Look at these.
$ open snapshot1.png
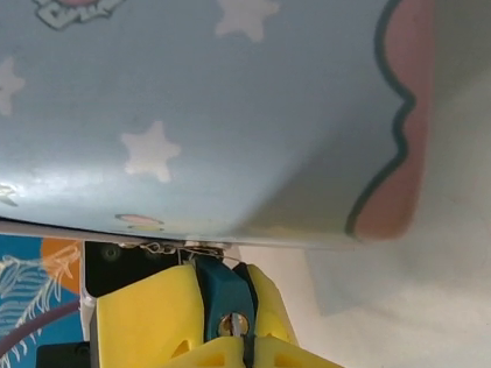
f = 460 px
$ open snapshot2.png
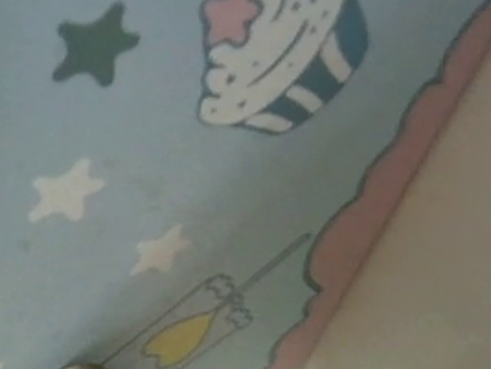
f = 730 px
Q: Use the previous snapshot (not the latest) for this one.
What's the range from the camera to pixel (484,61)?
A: 149 millimetres.
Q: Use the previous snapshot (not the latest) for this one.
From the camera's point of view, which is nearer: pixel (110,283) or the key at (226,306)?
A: The key at (226,306).
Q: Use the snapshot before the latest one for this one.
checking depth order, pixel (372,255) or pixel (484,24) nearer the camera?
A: Pixel (484,24).
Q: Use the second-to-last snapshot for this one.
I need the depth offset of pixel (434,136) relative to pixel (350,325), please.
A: -142 millimetres.
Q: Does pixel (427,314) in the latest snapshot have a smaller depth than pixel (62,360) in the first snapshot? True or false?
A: True.
